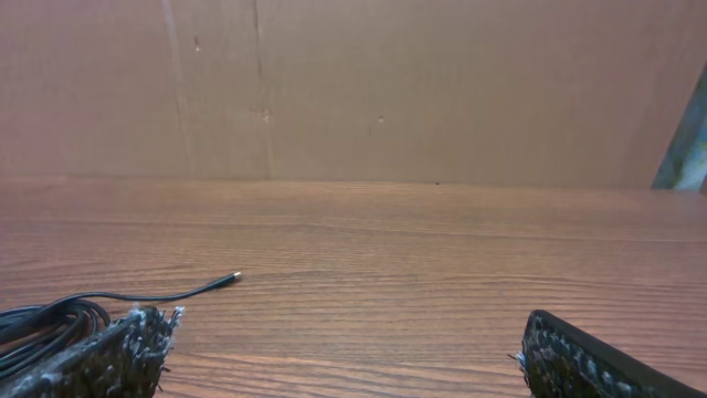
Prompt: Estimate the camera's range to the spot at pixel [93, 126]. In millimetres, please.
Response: 617 millimetres

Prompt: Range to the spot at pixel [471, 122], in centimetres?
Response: 57.5 centimetres

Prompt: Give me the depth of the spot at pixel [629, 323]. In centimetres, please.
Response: 33.2 centimetres

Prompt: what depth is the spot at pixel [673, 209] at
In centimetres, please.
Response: 53.3 centimetres

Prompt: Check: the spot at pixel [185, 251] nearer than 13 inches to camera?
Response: no

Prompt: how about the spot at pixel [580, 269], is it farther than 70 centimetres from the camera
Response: no

